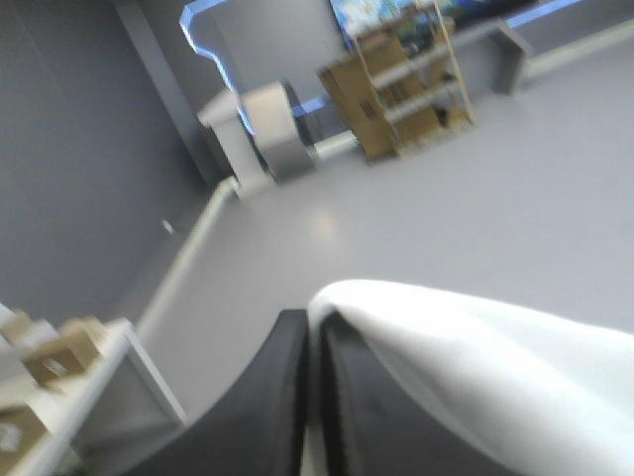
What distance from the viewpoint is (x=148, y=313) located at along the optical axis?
3.205 m

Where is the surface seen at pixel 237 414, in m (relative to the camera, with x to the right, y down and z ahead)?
(-0.011, 0.030, 0.074)

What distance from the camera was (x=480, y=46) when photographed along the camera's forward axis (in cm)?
458.2

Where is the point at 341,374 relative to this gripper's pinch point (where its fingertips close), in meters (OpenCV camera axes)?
(0.003, -0.003, -0.034)

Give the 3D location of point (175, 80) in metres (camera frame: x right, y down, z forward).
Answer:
(-1.471, -1.425, 5.283)

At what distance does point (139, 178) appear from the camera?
4.137 meters

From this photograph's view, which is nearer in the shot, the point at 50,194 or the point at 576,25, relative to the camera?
the point at 50,194

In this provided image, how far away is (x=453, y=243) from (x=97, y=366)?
1717 mm

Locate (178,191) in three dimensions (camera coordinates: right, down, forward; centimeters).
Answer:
(-131.3, -21.1, 480.2)

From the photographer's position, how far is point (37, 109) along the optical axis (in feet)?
10.427

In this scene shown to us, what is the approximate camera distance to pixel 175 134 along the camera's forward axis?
5269mm

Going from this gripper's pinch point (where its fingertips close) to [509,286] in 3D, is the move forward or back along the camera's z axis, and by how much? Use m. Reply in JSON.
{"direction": "forward", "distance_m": 1.926}

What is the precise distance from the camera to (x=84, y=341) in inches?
69.30

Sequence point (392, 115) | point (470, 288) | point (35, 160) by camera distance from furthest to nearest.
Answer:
point (392, 115), point (35, 160), point (470, 288)

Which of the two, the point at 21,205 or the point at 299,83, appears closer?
the point at 21,205

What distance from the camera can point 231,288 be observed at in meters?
3.084

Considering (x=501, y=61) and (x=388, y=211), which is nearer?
(x=388, y=211)

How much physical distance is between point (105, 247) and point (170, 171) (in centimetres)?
156.9

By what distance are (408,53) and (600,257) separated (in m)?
2.758

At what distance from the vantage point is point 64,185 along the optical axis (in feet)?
10.407

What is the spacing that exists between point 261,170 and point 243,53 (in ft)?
4.005

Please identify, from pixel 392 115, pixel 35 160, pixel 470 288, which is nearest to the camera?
pixel 470 288

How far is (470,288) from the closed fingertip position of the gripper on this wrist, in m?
2.150

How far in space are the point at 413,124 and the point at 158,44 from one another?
9.218 ft

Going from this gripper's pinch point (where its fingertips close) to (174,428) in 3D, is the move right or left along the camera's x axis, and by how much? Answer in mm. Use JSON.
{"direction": "left", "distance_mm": 591}

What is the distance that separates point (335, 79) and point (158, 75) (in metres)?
2.088

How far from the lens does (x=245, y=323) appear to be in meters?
2.617
